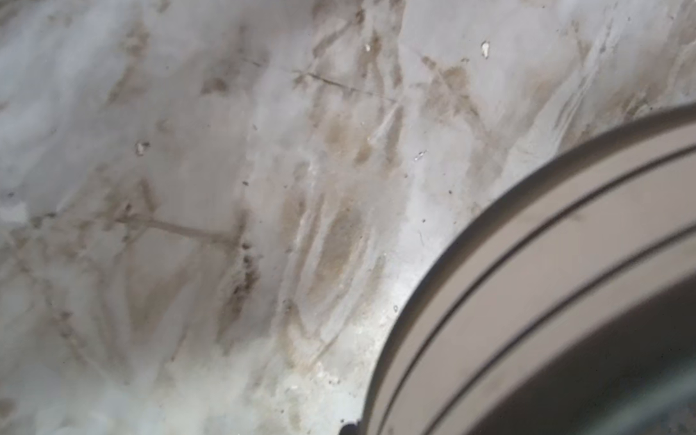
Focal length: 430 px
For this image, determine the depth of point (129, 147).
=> roughly 0.125 meters
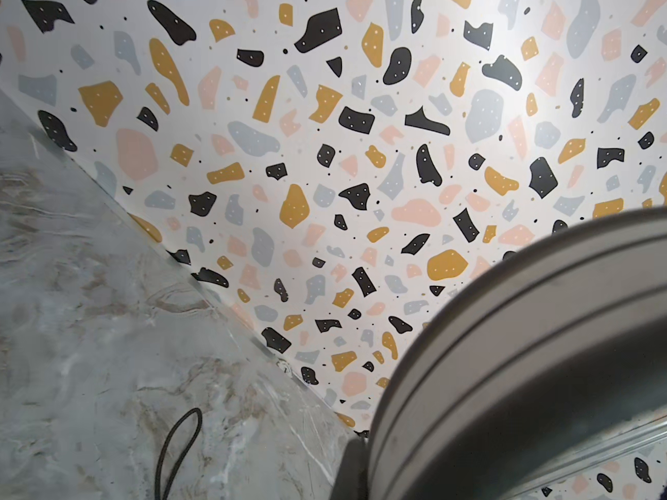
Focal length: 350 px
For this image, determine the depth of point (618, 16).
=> roughly 0.384 meters
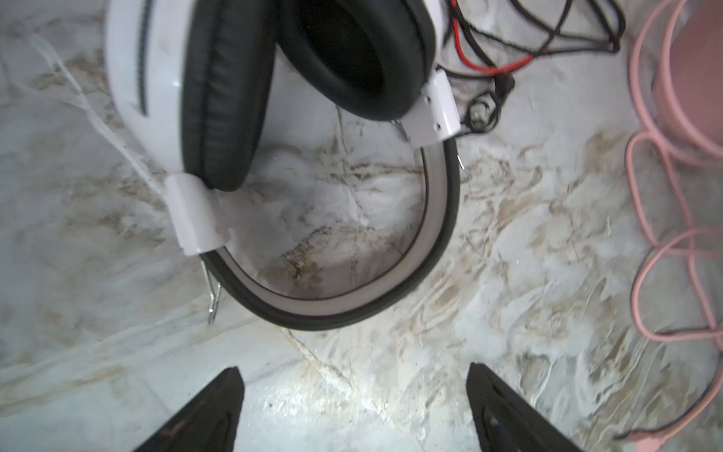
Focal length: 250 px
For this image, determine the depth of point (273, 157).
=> roughly 0.183 meters
